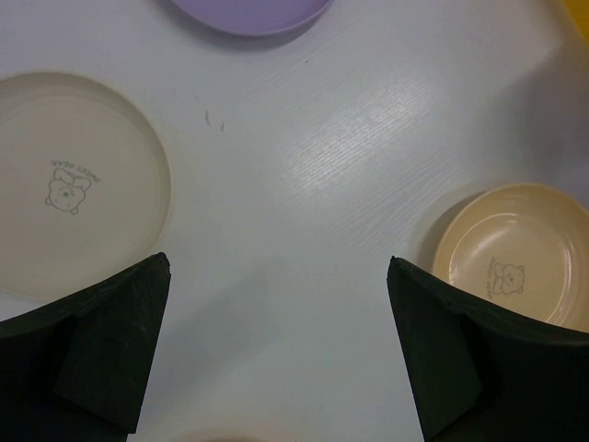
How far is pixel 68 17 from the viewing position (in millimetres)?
325

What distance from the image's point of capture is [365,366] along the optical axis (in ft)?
1.209

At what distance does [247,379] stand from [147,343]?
0.843 ft

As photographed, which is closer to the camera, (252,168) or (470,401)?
(470,401)

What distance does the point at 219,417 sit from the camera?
1.156ft

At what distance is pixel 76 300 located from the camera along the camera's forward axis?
0.094 meters

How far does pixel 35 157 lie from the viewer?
1.054 ft

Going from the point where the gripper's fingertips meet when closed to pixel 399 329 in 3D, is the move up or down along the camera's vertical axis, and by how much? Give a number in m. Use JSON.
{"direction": "down", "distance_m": 0.021}

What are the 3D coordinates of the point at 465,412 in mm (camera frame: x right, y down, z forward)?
(39, 45, 84)

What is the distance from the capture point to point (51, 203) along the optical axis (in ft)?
1.065

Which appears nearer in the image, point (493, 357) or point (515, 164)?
point (493, 357)

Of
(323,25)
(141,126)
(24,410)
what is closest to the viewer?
(24,410)

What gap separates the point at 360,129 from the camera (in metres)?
0.360

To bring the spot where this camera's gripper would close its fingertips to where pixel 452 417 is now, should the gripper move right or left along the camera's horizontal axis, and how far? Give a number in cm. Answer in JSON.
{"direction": "right", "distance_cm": 4.6}

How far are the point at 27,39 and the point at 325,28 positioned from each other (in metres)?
0.273

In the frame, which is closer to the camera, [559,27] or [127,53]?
[127,53]

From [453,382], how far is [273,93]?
31.3cm

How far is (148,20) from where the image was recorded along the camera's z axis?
333 mm

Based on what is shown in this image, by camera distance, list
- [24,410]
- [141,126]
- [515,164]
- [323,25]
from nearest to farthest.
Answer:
[24,410] → [141,126] → [323,25] → [515,164]

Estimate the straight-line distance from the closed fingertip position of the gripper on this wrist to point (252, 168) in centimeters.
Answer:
21.5

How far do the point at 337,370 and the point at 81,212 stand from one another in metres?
0.289

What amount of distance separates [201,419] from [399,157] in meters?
0.326

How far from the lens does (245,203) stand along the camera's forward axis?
349 mm

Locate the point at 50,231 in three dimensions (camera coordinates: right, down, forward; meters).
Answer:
(-0.225, 0.009, 0.325)

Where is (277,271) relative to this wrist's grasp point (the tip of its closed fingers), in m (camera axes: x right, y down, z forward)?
(-0.013, 0.030, 0.205)

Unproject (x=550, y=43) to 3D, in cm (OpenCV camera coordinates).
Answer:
(27.1, -19.0, 38.2)

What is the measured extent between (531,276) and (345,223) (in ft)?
0.698
